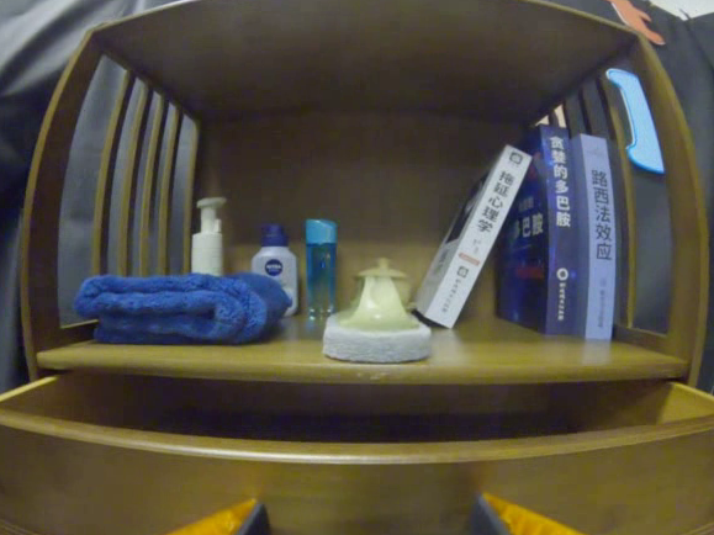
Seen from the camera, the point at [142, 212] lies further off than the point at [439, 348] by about 14 centimeters.
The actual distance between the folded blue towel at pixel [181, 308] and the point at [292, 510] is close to 22 centimeters.
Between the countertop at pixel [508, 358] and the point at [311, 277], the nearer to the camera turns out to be the countertop at pixel [508, 358].
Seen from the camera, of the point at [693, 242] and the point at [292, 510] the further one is the point at [693, 242].
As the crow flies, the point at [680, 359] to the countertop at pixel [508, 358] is 16 centimeters.
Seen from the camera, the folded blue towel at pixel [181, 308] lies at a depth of 30 centimeters.
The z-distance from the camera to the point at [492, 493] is 12 centimeters.
